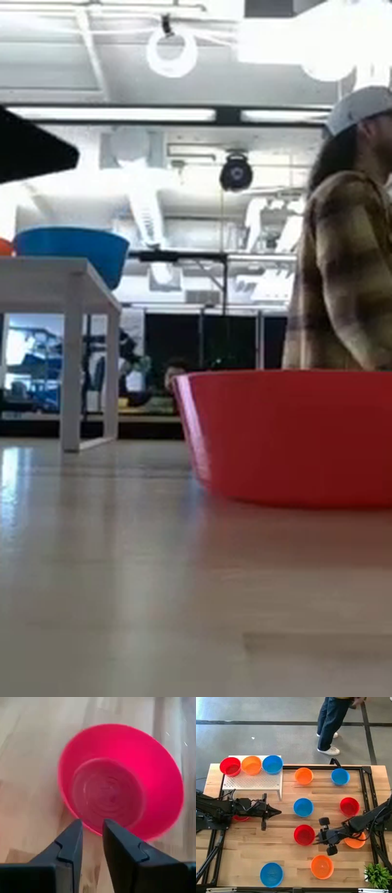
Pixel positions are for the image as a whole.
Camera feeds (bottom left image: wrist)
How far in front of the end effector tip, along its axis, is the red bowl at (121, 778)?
10.9 centimeters forward.
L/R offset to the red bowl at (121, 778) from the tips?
Maybe 3.9 centimeters to the right.
